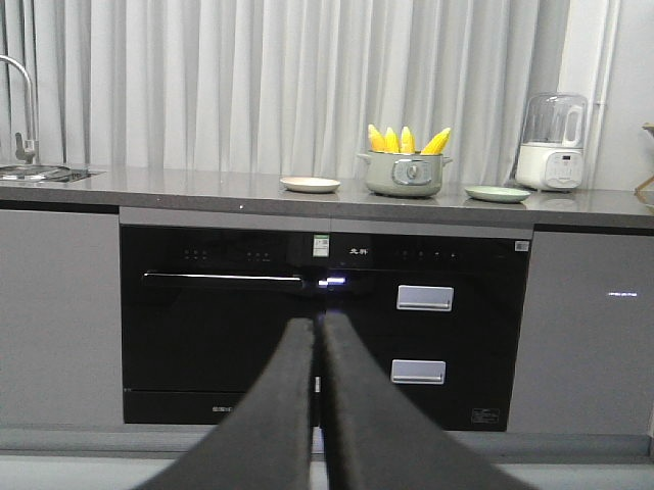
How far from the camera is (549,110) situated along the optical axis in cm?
190.3

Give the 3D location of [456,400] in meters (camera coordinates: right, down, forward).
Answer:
(0.437, 0.547, 1.571)

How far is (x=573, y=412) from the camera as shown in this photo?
1.597 metres

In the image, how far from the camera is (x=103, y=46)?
189.4cm

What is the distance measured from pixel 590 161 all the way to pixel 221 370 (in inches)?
64.45

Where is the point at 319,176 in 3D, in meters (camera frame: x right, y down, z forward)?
(0.019, -0.190, 2.028)

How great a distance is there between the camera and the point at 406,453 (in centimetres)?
6.5

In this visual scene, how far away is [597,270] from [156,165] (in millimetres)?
1587

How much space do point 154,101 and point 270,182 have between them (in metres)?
0.616

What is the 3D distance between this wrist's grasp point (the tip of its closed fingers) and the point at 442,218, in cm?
136.2

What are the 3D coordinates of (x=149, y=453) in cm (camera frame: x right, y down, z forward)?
(-49.7, 69.6, 154.2)

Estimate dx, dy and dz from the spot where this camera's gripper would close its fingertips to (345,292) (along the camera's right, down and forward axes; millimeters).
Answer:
(91, 172, 1355)

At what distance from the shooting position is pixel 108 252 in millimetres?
1401

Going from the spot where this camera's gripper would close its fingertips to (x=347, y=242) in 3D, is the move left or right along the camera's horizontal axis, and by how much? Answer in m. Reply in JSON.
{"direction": "right", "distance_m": 0.095}

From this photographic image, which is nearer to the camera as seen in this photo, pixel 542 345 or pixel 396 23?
pixel 542 345

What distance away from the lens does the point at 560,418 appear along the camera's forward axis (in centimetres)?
159.9

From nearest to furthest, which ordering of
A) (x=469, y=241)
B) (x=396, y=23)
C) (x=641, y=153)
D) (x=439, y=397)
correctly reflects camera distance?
(x=469, y=241) → (x=439, y=397) → (x=396, y=23) → (x=641, y=153)

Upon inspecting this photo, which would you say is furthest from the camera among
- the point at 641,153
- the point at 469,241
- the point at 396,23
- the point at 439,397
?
the point at 641,153

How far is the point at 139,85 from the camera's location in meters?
1.943

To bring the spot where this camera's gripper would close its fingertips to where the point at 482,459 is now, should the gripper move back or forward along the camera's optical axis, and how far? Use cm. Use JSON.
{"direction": "back", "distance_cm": 5.7}

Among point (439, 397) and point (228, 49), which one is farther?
point (228, 49)

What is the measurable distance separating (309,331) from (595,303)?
1.649 meters

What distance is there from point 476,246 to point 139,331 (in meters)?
0.998

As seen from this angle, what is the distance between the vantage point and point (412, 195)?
4.973ft

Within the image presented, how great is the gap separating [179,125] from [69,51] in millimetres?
458

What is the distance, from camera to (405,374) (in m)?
1.543

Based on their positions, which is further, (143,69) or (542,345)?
(143,69)
